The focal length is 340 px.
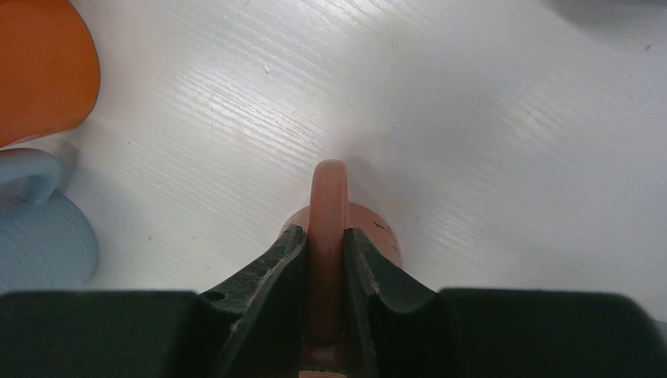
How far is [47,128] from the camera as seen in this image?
176 mm

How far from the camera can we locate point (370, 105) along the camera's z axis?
0.601 feet

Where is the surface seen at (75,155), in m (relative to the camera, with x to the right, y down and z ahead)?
(-0.160, -0.020, 0.210)

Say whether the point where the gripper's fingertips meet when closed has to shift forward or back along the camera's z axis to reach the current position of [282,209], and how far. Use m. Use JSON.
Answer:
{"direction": "forward", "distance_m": 0.064}

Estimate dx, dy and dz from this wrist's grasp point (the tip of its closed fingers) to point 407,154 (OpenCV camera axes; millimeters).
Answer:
(46, -37, 43)

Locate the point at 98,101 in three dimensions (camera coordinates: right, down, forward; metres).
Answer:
(-0.135, -0.049, 0.195)

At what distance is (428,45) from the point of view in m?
0.169

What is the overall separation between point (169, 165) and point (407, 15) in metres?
0.160

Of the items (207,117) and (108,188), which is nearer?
(207,117)

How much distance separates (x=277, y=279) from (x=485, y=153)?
0.153 meters

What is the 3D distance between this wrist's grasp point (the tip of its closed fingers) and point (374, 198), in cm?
6.4

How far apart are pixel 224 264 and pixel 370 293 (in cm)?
18.6

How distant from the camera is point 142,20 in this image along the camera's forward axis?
6.91 inches

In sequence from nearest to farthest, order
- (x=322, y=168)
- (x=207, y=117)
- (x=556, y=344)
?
(x=556, y=344)
(x=322, y=168)
(x=207, y=117)

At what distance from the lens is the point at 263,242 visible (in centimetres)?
22.5

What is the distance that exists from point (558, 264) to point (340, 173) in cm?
16.4

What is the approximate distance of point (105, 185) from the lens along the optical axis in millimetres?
217

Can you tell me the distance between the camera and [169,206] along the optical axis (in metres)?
0.220

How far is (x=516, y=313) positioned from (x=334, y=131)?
165 millimetres

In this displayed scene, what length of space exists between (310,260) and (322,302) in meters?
0.016

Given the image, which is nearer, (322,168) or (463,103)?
(322,168)

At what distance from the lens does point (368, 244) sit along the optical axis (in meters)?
0.111

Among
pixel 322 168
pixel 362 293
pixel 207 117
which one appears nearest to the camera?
pixel 362 293

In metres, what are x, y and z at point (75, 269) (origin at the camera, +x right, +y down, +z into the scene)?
(-0.164, 0.053, 0.216)

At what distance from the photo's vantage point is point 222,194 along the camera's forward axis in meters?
0.213

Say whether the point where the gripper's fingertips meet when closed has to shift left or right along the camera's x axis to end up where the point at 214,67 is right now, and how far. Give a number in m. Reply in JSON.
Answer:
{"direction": "left", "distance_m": 0.060}

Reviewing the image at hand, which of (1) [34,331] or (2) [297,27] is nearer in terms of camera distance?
(1) [34,331]
